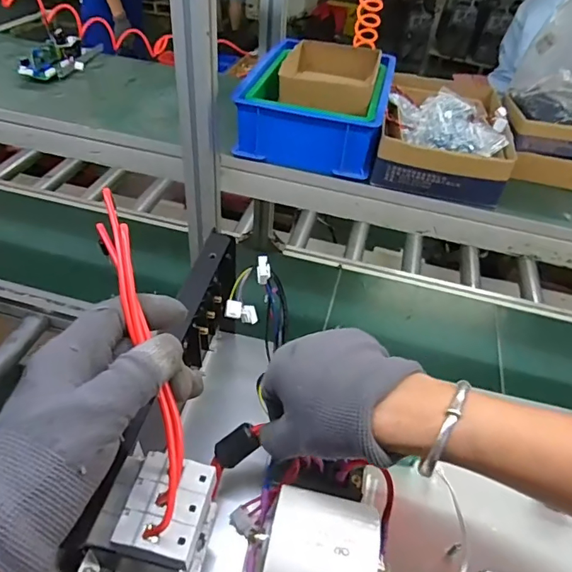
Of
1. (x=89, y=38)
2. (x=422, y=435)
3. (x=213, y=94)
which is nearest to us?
(x=422, y=435)

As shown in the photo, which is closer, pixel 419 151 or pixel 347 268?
pixel 419 151

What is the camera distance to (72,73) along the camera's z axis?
0.84 meters

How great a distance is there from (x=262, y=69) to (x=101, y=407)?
61.6cm

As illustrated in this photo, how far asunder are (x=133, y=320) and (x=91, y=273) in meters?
0.93

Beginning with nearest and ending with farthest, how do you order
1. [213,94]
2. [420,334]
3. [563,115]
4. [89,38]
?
[213,94] < [563,115] < [420,334] < [89,38]

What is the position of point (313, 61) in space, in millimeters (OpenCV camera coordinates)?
(45, -369, 779)

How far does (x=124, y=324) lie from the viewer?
27.3cm

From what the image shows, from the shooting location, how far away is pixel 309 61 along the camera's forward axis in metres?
0.78

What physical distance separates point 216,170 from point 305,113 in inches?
6.09

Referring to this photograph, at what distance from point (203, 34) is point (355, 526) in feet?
1.72

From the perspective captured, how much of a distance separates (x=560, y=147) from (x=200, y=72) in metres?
0.49

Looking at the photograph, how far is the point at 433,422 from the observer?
260 mm

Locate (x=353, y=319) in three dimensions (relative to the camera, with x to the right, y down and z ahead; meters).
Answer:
(0.146, 0.071, 1.021)

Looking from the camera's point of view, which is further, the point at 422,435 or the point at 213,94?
the point at 213,94

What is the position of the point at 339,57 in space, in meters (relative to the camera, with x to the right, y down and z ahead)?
(0.086, -0.369, 0.766)

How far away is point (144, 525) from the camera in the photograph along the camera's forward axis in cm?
26.1

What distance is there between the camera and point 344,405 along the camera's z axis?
0.899 feet

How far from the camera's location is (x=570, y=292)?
4.614 ft

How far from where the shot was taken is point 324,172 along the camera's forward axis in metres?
0.65

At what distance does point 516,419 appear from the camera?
0.26 meters

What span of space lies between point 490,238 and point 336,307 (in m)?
0.44

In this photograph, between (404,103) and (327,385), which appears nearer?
(327,385)
